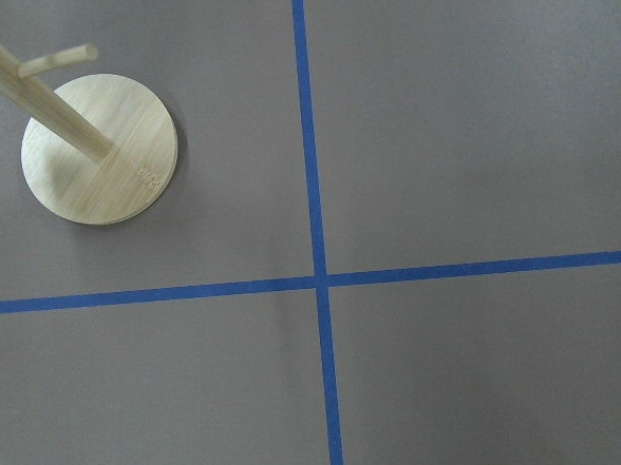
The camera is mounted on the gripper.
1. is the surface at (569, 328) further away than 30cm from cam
Yes
